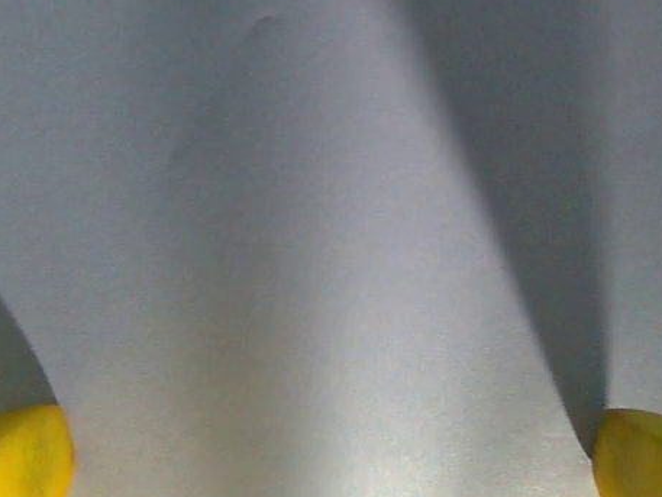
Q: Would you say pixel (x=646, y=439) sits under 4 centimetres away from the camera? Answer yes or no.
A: No.
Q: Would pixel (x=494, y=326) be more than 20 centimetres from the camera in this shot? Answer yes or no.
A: No.
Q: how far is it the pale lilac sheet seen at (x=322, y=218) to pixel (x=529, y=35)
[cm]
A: 4.0 centimetres.
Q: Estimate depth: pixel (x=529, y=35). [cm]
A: 7.9 centimetres.
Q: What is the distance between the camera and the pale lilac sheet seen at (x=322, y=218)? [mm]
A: 86 millimetres.
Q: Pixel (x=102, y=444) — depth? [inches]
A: 3.7 inches.
